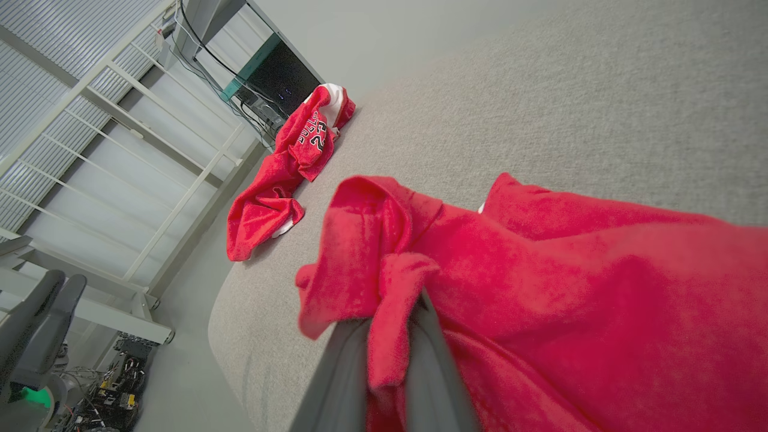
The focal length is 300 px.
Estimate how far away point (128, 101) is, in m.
2.054
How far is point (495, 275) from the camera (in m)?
0.103
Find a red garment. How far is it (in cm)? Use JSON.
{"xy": [265, 206], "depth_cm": 38.0}
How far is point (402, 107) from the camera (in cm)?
36.2
